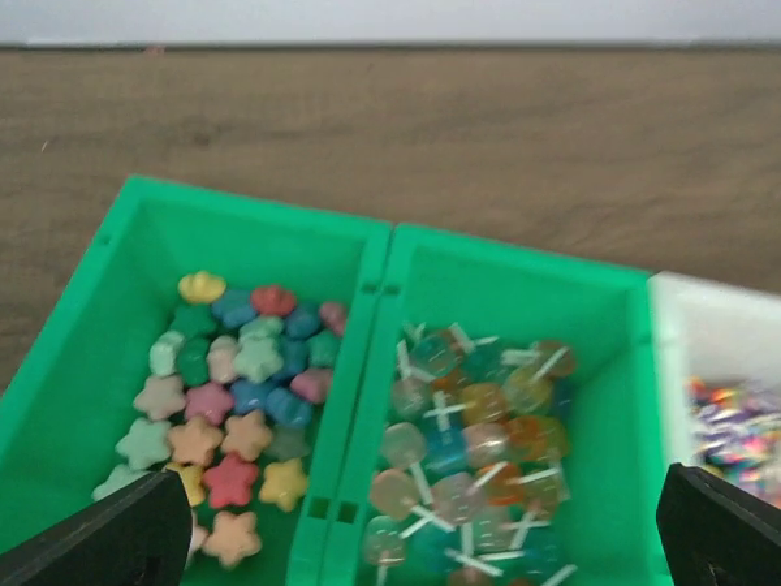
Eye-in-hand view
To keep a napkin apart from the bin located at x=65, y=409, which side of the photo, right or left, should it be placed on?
right
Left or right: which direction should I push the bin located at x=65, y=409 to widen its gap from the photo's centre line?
left
